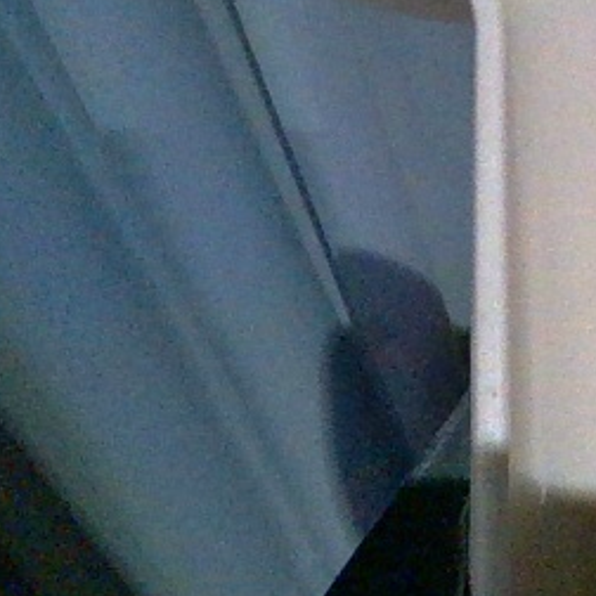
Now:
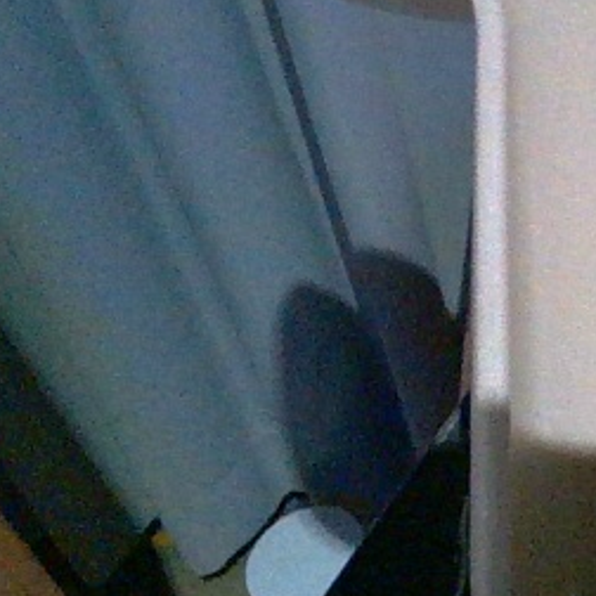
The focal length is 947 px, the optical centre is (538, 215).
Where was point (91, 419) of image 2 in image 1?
[134, 559]
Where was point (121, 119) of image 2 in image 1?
[147, 265]
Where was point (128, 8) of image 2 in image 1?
[146, 165]
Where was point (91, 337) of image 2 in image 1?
[128, 482]
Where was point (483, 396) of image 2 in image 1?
moved
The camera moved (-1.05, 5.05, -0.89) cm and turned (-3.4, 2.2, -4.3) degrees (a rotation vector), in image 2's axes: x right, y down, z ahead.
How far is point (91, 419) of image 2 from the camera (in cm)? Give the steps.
In image 1: (134, 559)
Lens distortion: small
With the camera's turn undone = (134, 559) rotated by (3.4, -2.2, 4.3) degrees = (76, 470)
Parallax in y = 470 − 419 = 51 px
Pixels from centre = 470 − 215 = 255 px
Depth = (focal length × move down − pixels from centre × move ahead) ÷ parallax = (947 × 5.05 − 255 × (-0.89)) ÷ 51 = (4782.35 − (-226.95)) ÷ 51 = 5009.3 ÷ 51 = 98.2 cm
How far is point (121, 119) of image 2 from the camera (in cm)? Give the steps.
In image 1: (147, 265)
Lens distortion: small
With the camera's turn undone = (147, 265) rotated by (3.4, -2.2, 4.3) degrees = (103, 178)
Parallax in y = 178 − 119 = 59 px
Pixels from centre = 178 − 215 = -37 px
Depth = (focal length × move down − pixels from centre × move ahead) ÷ parallax = (947 × 5.05 − (-37) × (-0.89)) ÷ 59 = (4782.35 − 32.93) ÷ 59 = 4749.42 ÷ 59 = 80.5 cm
